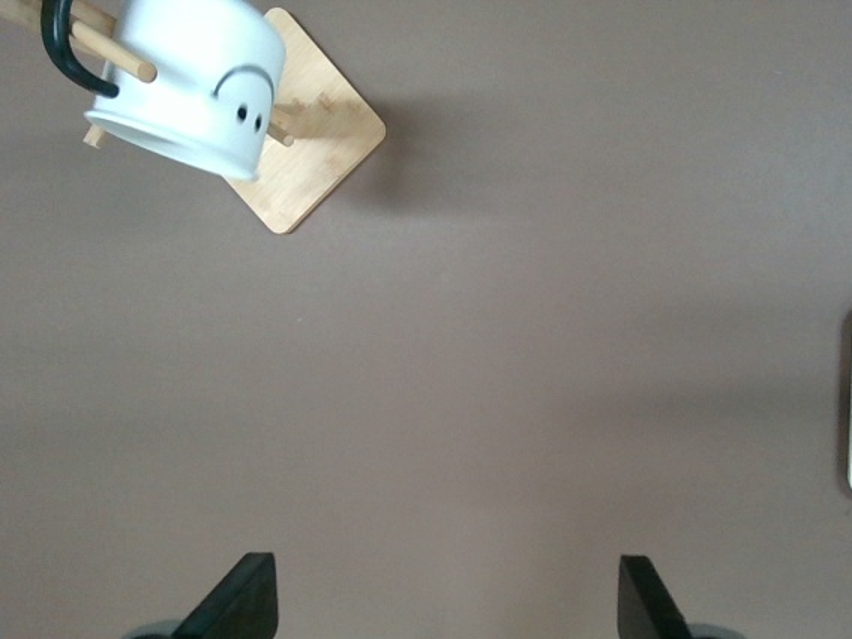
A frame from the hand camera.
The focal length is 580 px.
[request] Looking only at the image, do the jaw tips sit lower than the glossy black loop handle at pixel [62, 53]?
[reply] yes
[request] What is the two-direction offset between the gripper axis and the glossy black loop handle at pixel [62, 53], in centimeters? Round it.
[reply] left 20 centimetres; up 21 centimetres
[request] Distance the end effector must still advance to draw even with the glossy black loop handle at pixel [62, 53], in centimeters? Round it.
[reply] around 14 centimetres
